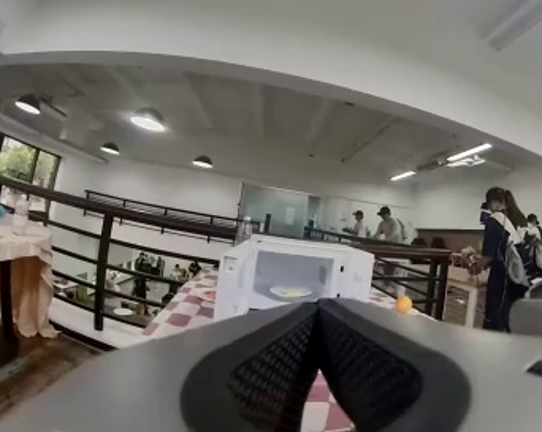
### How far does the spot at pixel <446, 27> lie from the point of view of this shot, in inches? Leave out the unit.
59.8

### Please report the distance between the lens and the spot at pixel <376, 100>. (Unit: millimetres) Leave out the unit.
1636

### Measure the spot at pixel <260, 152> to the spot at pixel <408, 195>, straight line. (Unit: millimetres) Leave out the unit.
3436

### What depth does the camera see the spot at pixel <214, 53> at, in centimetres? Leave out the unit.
154.9

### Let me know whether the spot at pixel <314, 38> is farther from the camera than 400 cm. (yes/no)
no

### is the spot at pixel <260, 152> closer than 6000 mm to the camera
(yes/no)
yes

